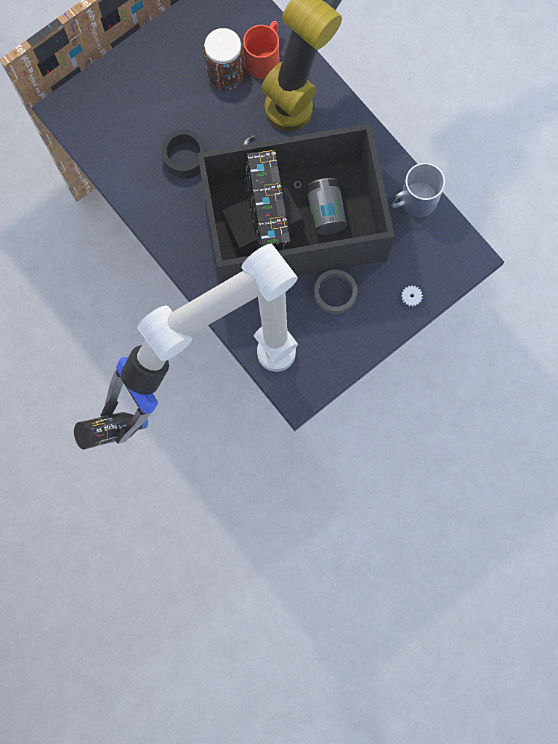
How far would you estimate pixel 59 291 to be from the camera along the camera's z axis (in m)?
3.070

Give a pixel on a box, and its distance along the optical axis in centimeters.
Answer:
(267,200), 228.1 centimeters

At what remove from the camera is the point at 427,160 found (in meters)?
3.142

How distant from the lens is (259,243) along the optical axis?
2.327 m

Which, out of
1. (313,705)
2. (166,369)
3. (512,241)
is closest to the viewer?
(166,369)

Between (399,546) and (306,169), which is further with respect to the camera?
(399,546)

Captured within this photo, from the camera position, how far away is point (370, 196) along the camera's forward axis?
245.7cm

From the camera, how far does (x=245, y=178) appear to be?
2.432m

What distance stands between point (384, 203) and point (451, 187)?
2.910 ft

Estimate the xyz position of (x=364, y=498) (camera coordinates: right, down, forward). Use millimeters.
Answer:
(232, 345, 2945)

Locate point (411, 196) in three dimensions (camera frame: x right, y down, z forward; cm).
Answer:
(29.1, -38.5, 237.6)

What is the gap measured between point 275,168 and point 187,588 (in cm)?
120.1

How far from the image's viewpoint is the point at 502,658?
2857 millimetres

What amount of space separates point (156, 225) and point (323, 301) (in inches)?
16.69

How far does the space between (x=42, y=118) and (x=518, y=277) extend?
54.46 inches

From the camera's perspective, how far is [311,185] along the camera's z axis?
2.420 meters

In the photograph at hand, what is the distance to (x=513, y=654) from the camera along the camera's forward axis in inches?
112.56

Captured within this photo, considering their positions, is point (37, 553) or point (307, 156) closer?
point (307, 156)
